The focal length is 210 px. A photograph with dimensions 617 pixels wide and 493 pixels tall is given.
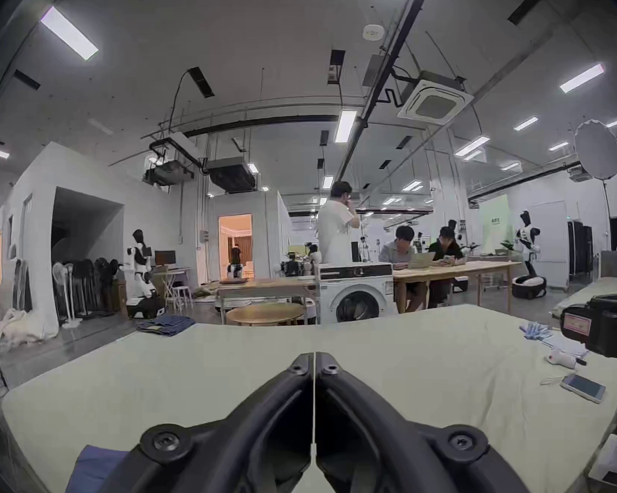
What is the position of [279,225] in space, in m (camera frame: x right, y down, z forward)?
(-0.931, -0.677, 6.844)

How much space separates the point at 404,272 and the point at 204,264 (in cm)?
582.5

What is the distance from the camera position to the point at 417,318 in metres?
1.00

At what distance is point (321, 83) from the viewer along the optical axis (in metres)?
4.44

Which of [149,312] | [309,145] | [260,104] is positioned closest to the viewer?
[149,312]

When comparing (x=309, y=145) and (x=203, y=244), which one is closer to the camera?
(x=203, y=244)

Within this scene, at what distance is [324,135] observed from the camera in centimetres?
705.0

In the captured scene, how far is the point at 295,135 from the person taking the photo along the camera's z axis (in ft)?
23.03

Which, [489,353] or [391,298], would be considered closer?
[489,353]

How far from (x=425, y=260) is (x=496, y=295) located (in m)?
2.58

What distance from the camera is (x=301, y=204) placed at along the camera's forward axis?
948.9cm

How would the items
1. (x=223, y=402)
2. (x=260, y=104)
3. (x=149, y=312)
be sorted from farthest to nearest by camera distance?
1. (x=260, y=104)
2. (x=149, y=312)
3. (x=223, y=402)

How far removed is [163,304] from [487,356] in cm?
414.8

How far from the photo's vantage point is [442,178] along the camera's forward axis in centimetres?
589.6

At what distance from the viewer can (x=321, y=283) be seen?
1551 millimetres

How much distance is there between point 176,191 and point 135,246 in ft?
11.09

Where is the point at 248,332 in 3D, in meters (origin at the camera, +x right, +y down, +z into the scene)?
(-0.301, 0.427, 0.973)

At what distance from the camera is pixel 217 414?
354 mm

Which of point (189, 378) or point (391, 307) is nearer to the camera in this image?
point (189, 378)

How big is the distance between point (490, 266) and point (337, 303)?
168.8 centimetres

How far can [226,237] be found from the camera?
22.080 ft

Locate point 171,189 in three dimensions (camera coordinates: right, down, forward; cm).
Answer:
(-421.2, -183.1, 559.2)

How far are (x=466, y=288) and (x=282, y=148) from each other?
761.9cm
